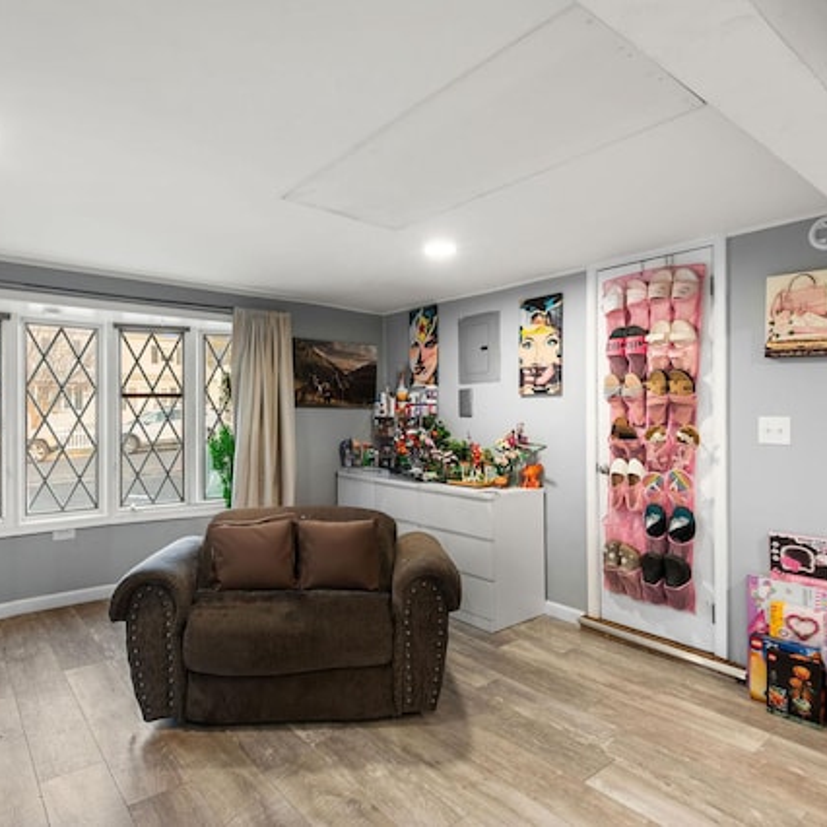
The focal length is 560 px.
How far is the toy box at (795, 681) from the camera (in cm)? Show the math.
Endpoints: (795, 642), (795, 718)
Real span ~ 34.2 cm
Span in the image = 718 - 642 = 76 px
Depth = focal length * real span / span in the image = 560 * 34.2 / 76 = 252.0 cm
